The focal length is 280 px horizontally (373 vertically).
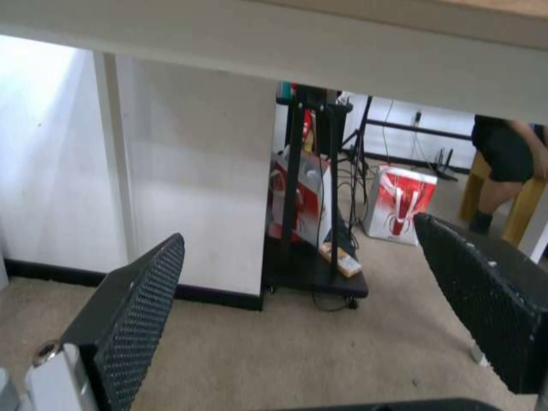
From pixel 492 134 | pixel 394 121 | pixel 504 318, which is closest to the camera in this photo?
pixel 504 318

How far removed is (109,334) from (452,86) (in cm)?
25.6

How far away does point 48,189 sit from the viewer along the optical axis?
2.952 feet

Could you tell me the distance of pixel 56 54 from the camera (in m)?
0.767

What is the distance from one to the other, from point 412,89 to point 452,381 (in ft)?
3.193

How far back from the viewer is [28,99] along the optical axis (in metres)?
0.810

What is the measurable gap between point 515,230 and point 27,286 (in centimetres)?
247.9

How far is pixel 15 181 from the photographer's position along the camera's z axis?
2.917 ft

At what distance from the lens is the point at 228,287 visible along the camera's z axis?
1.019 m

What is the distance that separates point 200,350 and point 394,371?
24.88 inches

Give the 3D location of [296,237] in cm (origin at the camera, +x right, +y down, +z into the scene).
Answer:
(9.2, 8.7, 127.0)

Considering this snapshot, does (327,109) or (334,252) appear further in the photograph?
(334,252)

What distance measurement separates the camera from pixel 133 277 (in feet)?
0.292

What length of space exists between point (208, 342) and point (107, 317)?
0.892 m

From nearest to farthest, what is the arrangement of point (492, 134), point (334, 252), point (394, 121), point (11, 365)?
1. point (11, 365)
2. point (334, 252)
3. point (492, 134)
4. point (394, 121)

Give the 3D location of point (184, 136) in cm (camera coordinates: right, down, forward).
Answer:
(-27.8, -17.2, 84.0)

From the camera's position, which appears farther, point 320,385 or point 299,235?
point 299,235

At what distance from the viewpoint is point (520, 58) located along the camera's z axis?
0.187 metres

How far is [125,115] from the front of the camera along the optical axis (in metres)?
0.819

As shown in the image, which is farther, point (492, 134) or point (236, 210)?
point (492, 134)

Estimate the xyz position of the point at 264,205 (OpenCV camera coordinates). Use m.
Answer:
(-0.038, -0.016, 0.914)

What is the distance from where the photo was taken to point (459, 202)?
229.8cm

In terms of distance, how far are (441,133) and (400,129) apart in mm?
382
